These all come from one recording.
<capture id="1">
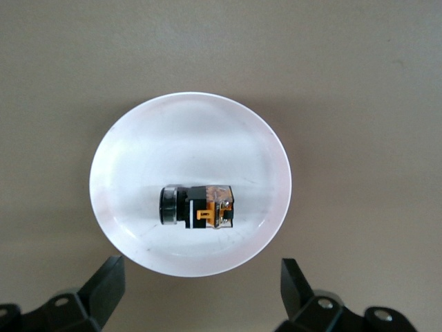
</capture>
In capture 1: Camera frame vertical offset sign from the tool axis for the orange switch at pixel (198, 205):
Up
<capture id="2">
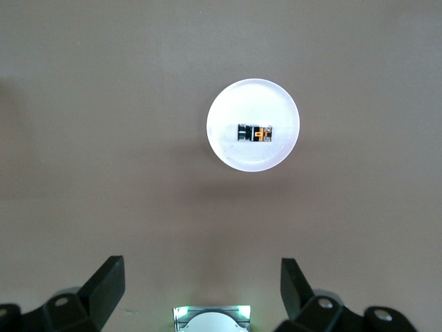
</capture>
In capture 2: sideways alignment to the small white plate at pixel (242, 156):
Right by 5.7 cm
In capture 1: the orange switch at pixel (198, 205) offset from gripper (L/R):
Left by 1.0 cm
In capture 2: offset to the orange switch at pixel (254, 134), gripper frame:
Right by 7.6 cm, up by 8.3 cm, forward by 36.7 cm
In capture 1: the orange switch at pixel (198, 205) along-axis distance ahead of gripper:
7.5 cm
